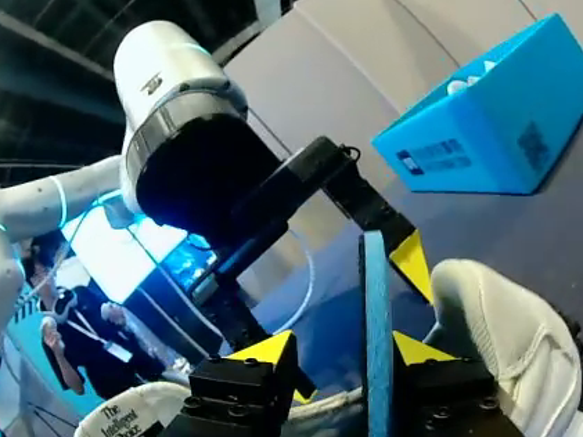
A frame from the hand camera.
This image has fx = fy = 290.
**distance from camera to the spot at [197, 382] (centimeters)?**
Depth: 7.7cm.

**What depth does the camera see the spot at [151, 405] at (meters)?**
0.105m.

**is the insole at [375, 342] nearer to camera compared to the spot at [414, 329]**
yes

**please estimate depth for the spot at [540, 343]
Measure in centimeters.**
About 6.1cm.

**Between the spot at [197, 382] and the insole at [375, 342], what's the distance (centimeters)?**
Just about 5.6cm.

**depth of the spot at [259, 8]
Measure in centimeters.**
466.8cm.

